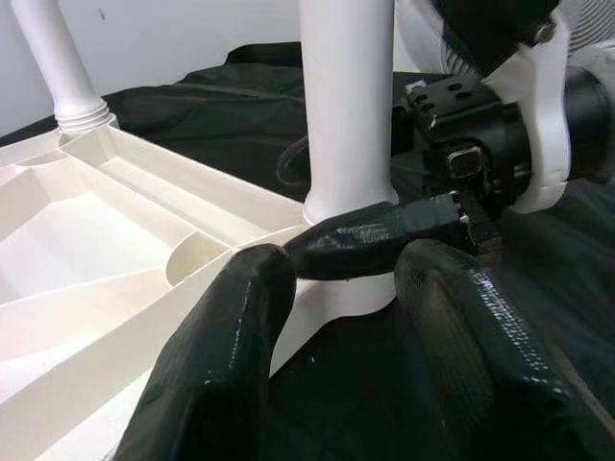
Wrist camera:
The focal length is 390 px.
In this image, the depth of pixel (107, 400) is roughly 6 inches.
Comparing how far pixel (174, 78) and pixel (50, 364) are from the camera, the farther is pixel (174, 78).
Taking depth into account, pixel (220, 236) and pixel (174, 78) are 18 inches apart.
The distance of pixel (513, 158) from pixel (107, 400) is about 7 inches.
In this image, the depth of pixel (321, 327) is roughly 8 inches.
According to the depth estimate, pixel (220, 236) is 10 inches from the camera.
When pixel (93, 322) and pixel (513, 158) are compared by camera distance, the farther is pixel (93, 322).
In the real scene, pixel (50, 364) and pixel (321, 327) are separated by 5 inches, point to point.
